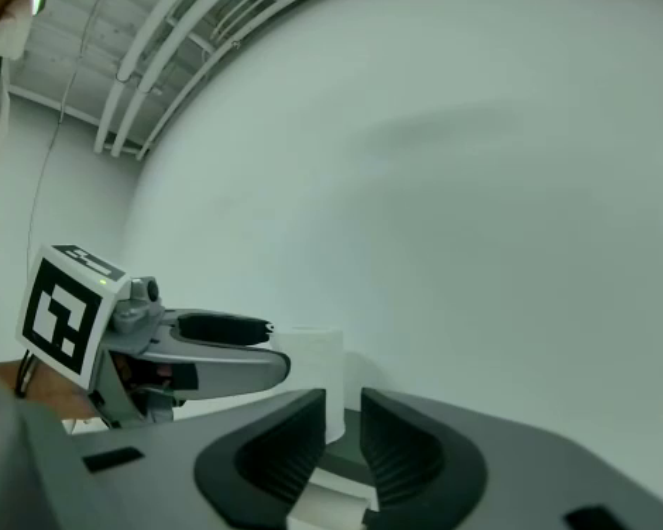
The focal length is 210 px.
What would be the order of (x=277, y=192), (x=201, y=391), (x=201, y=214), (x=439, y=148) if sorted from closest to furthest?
(x=201, y=391) < (x=439, y=148) < (x=277, y=192) < (x=201, y=214)

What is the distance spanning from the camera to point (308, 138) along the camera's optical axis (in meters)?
0.337

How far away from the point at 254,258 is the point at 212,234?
16.5cm

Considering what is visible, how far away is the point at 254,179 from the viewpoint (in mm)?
387

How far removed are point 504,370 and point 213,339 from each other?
11.25 inches

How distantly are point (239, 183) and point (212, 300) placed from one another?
0.240 meters

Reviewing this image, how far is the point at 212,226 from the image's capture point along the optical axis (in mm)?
436

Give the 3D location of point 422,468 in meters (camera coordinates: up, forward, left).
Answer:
(-0.073, 0.053, -0.032)

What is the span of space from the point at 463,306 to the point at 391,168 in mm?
183

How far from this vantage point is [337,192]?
284mm

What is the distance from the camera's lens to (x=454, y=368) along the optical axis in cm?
17.3

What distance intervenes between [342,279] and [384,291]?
0.054m

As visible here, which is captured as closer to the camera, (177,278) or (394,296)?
(394,296)

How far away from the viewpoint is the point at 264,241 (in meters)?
0.337

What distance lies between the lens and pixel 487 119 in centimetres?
19.8

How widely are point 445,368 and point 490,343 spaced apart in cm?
5.0

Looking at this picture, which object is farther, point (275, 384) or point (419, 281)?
point (419, 281)

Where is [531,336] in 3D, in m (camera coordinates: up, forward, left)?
(-0.063, 0.144, -0.185)

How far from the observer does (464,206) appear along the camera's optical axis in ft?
0.651

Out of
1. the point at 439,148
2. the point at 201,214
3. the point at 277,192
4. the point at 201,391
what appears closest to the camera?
the point at 201,391

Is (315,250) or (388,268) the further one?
(315,250)

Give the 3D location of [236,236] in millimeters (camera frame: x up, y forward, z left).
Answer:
(55, 381, 176)

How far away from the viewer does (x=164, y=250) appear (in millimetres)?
572
